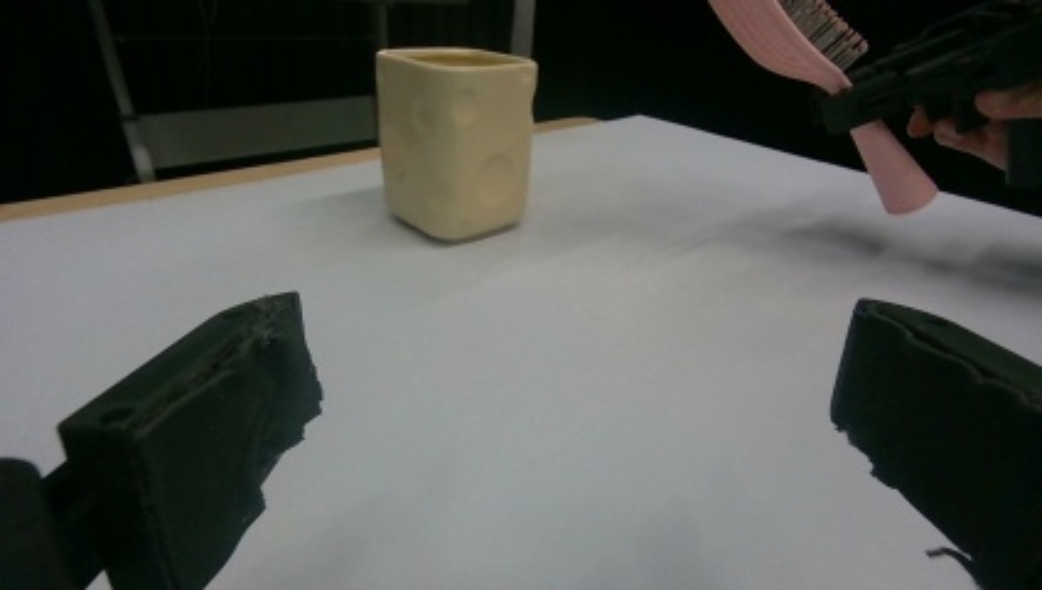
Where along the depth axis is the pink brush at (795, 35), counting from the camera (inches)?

Along the camera's viewing axis, the pink brush at (795, 35) is 12.0 in out.

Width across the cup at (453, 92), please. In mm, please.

The span of the cup at (453, 92) from edge to edge is 99 mm.

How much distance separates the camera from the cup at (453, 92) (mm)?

The range from the camera to the cup at (453, 92) is 299 mm.

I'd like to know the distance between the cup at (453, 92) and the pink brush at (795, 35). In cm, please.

The actual distance between the cup at (453, 92) and the pink brush at (795, 35) is close to 19.9 cm.

